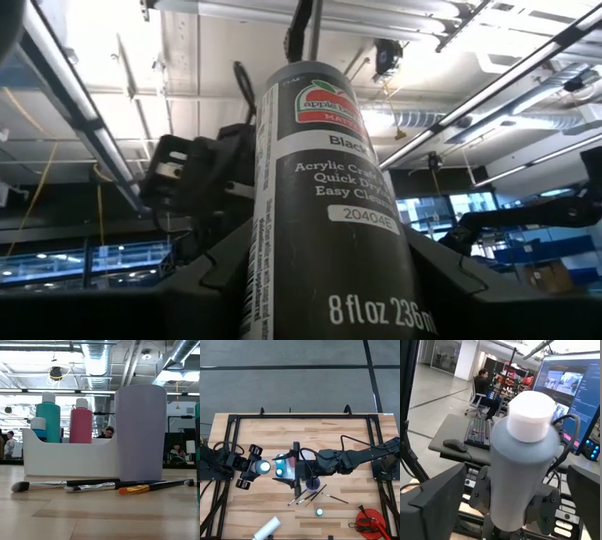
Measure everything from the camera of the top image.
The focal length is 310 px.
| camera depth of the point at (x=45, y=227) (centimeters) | 385.1 |
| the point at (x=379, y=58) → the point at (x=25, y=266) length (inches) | 186.0 |
